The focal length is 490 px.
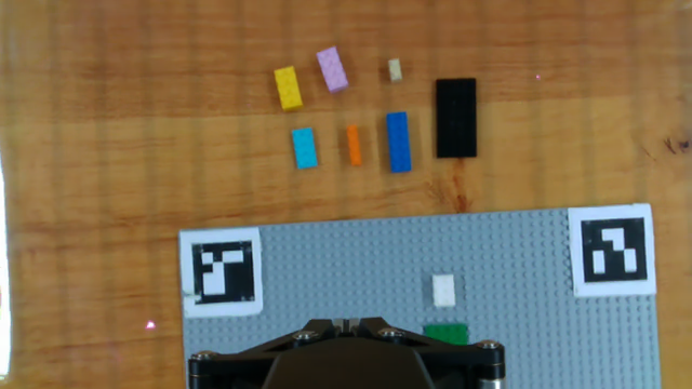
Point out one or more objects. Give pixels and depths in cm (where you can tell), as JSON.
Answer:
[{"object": "white block", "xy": [442, 289], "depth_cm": 38.9}, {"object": "green block", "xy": [447, 334]}, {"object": "grey baseplate", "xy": [519, 323], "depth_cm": 39.3}]

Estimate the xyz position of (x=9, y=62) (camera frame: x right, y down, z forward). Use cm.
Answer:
(-29.4, -12.0, 41.9)

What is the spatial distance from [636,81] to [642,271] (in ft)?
0.501

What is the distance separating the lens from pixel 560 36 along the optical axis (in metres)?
0.399

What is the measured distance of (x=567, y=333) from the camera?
393 mm

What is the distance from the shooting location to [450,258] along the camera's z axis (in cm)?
39.7

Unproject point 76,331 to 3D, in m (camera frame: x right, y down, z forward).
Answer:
(-0.231, 0.109, 0.414)

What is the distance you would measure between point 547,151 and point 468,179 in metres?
0.067

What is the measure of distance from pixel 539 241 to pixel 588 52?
15.9 cm

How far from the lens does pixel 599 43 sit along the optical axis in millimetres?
397

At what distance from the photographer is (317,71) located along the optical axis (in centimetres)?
40.7

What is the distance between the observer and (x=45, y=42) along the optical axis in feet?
1.371

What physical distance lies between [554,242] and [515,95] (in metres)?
0.123

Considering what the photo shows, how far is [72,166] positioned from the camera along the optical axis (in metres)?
0.416

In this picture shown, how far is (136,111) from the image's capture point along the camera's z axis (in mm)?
414
